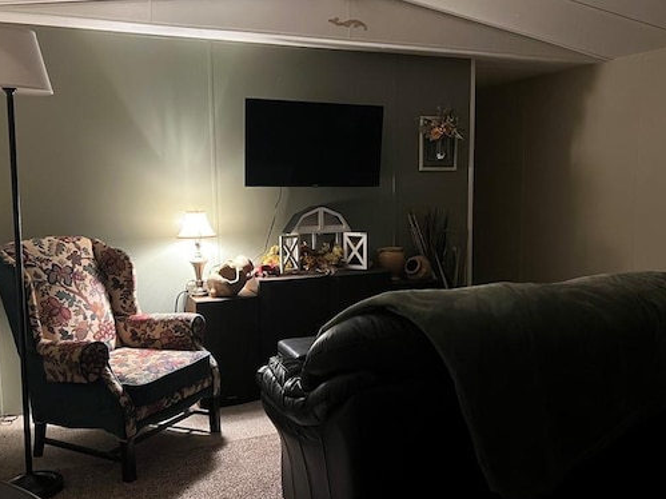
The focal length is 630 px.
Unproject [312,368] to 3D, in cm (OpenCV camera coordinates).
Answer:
(-6, 36, 192)

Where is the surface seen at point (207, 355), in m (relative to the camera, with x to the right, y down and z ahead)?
(-0.67, 0.57, 3.39)

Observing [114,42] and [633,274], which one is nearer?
[633,274]

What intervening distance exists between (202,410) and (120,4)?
7.87 feet

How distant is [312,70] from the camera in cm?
448

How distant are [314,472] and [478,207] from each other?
484 cm

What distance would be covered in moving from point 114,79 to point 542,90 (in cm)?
367

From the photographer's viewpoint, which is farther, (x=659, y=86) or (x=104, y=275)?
(x=659, y=86)

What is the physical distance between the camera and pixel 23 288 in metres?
2.92

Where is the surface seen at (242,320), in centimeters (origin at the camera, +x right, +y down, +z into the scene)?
(-57, 45, 398)

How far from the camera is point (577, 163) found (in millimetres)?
5272

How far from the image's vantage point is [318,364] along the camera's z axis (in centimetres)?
190

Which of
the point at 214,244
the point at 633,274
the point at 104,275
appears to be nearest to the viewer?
the point at 633,274

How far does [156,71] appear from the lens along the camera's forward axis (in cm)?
406

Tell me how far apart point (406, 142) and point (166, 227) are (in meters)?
1.89

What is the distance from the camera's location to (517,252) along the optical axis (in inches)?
236

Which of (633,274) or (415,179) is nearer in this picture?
(633,274)

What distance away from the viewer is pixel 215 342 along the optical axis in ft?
12.9

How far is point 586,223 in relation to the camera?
520 centimetres

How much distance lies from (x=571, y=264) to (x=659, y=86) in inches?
62.9

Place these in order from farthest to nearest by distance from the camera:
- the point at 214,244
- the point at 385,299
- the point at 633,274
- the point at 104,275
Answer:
the point at 214,244 > the point at 104,275 > the point at 633,274 > the point at 385,299

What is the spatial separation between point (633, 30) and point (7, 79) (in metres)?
3.77

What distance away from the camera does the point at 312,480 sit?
7.24 feet
